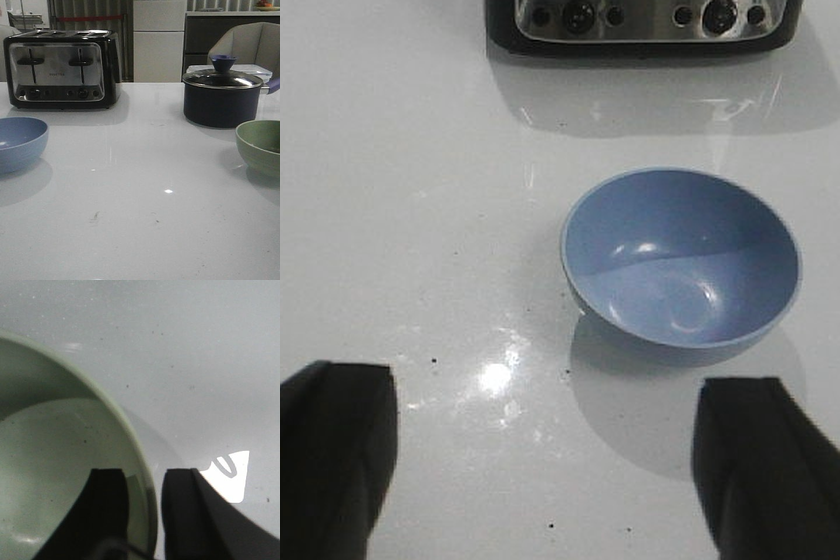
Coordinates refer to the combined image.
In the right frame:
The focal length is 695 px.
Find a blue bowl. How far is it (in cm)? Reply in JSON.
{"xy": [681, 259], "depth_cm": 45.2}
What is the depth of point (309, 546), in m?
0.076
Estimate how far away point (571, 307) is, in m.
0.433
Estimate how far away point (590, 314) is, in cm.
38.1
